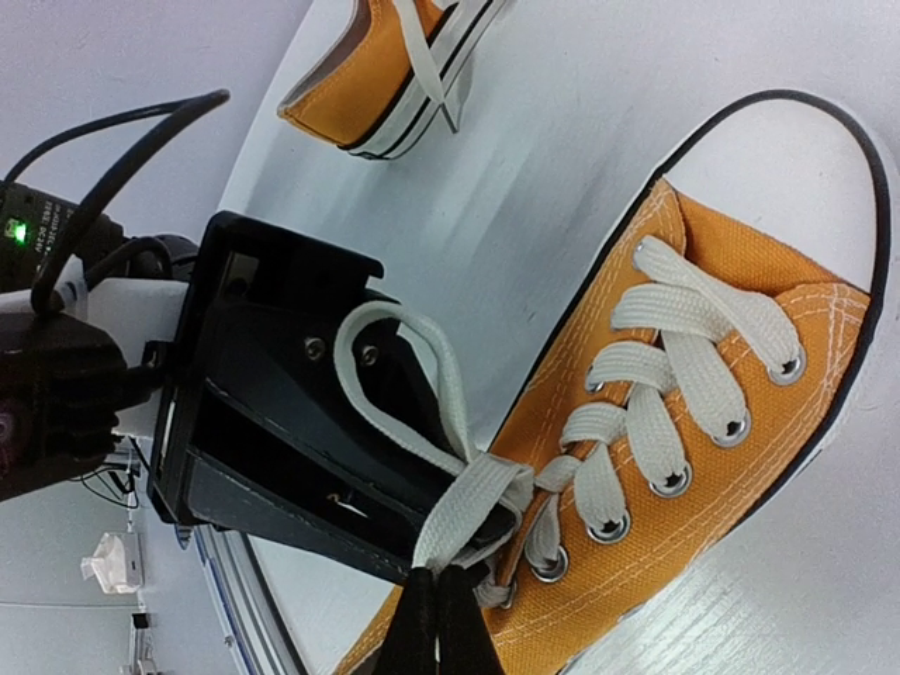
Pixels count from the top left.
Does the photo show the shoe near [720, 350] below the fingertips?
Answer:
no
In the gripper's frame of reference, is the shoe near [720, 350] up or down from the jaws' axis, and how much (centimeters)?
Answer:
up 4.6 cm
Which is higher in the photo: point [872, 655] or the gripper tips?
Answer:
the gripper tips
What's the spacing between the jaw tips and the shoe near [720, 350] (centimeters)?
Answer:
approximately 7.4 cm
